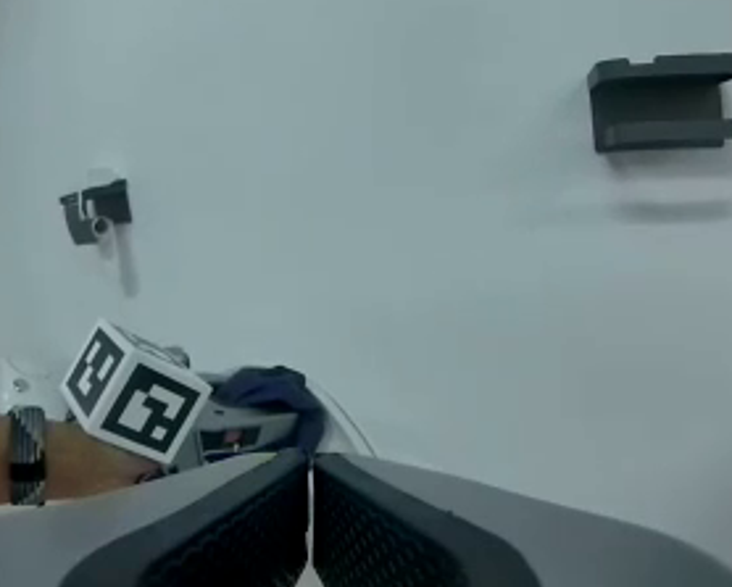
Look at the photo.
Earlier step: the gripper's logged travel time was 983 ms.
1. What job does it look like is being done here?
Possibly handling small dark parts with a gripper
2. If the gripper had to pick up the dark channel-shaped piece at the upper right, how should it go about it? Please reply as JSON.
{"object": "dark channel-shaped piece", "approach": "open the jaws and line them up with its outer walls", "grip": "close gently on both sides", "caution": "check that it is loose before pulling"}
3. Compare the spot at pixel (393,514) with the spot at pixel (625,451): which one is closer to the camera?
spot at pixel (393,514)
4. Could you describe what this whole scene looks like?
A pale, plain surface fills most of the view, with a dark channel-shaped piece at the upper right and a smaller dark bracket-like piece on the left. Near the bottom left there is a cube with black-and-white square markers, beside someone's arm with a banded wrist and some dark blue material. The dark textured tips of a gripper meet at the bottom edge.
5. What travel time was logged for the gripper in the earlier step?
The logged travel time was 983 ms.
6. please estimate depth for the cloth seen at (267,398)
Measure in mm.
332
